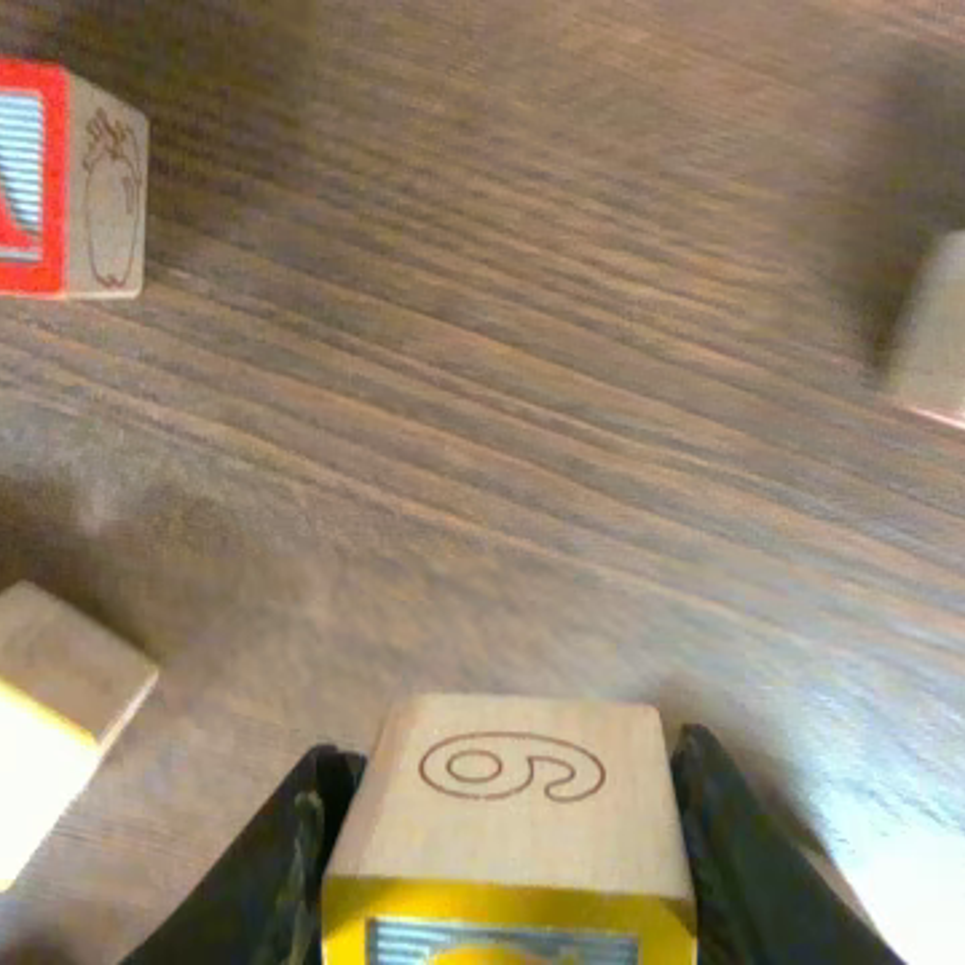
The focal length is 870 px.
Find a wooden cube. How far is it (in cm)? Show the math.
Position in the image: (507, 853)
Opposite edges: (344, 829), (679, 829)
Size in pixels = 679 − 344 = 335 px
True size ≈ 2.9 cm
Distance from the camera = focal length × true size / size in pixels = 870 × 2.9 / 335 = 7.5 cm
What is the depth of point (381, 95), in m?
0.139
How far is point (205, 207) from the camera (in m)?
0.142
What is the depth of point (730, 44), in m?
0.138
